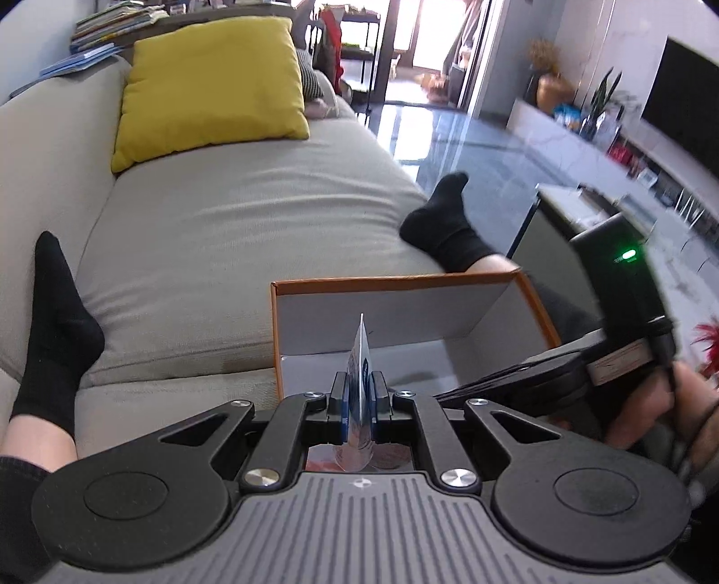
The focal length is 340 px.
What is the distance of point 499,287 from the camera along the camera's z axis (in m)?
0.293

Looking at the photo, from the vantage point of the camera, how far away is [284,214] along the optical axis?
0.456 metres

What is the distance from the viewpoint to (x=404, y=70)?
2783 millimetres

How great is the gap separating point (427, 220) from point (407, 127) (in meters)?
1.931

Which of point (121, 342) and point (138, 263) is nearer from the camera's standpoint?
point (121, 342)

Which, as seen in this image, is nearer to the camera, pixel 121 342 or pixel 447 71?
pixel 121 342

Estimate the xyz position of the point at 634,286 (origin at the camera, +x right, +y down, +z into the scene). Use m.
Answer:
(0.122, -0.009, 0.116)

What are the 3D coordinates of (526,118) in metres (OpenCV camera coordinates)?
(1.316, -1.516, 2.201)

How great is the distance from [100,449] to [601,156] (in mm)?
2567

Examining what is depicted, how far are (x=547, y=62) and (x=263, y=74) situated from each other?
2.498 metres

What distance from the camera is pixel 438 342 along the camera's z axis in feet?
1.155

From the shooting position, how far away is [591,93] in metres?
1.707

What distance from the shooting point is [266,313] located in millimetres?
344

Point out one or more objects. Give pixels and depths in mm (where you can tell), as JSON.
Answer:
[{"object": "low TV cabinet", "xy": [584, 148], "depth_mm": 1772}, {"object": "yellow cushion", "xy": [207, 86], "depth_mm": 557}, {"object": "dark glossy floor", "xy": [477, 148], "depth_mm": 2008}, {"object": "beige sofa", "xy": [252, 216], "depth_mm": 444}, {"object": "white cream tube", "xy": [361, 355]}, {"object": "box", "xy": [396, 281], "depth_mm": 245}]

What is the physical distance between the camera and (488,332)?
326 millimetres

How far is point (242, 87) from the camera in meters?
0.581

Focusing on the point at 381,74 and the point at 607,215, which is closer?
the point at 607,215
